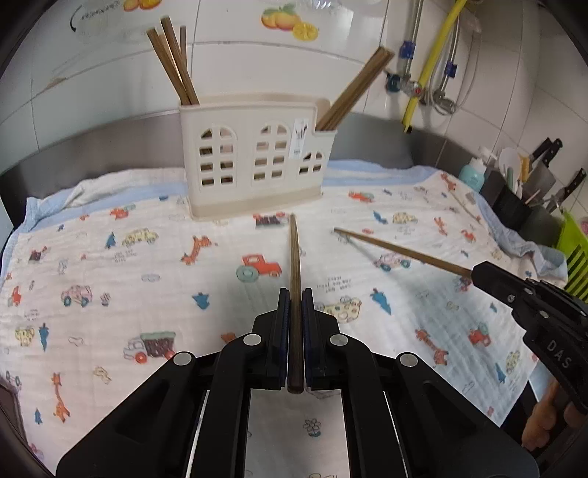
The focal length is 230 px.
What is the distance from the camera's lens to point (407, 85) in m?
0.323

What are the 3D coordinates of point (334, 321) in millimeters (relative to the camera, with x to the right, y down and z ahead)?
(17, 37, 94)

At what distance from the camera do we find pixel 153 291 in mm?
184

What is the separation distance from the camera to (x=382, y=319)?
0.660 ft

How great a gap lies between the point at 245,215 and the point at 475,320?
33.1 centimetres

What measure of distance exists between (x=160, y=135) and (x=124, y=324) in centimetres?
27.2

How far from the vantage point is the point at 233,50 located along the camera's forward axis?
0.248 m

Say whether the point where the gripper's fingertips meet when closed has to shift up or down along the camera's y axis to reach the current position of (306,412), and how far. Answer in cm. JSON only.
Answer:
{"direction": "down", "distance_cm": 9.6}

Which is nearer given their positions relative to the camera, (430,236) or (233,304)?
(233,304)

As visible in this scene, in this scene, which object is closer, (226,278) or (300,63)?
(226,278)

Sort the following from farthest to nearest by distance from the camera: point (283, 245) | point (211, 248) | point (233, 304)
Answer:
1. point (283, 245)
2. point (211, 248)
3. point (233, 304)

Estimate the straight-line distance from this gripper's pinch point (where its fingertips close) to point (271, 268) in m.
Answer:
0.103

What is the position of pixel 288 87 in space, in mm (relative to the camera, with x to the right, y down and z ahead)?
(-14, -256, 324)

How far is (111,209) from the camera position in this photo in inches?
9.90

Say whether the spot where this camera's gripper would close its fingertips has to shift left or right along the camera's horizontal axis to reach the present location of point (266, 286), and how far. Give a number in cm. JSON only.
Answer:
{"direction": "left", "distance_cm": 2.9}

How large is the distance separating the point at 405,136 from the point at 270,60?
345mm

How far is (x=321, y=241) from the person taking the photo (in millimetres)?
270

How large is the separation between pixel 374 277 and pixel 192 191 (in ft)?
0.757

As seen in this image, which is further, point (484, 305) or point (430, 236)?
point (430, 236)

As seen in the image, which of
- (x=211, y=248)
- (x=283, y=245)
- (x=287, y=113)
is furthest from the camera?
(x=283, y=245)

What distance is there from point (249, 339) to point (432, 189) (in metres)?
0.524

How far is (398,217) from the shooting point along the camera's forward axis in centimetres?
33.7

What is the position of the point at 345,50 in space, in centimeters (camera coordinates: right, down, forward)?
(8.7, -33.6, 29.6)

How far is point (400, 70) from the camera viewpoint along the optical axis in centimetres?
33.9

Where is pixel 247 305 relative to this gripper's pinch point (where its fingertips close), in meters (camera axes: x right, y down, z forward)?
(-0.044, 0.026, 0.065)

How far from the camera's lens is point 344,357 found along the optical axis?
72 millimetres

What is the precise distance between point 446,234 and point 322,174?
0.239m
